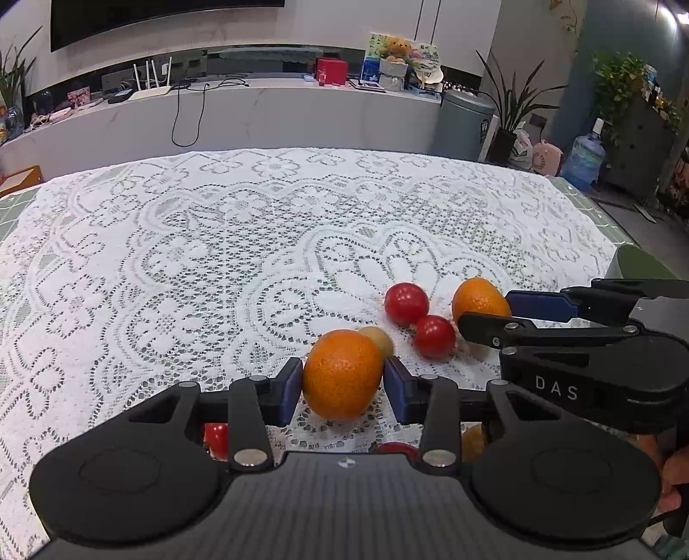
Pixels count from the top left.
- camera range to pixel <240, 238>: 26.9cm
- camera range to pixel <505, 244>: 32.2cm
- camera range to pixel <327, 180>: 36.1cm
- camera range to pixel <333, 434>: 16.4cm
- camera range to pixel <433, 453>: 6.3cm
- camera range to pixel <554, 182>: 52.7cm
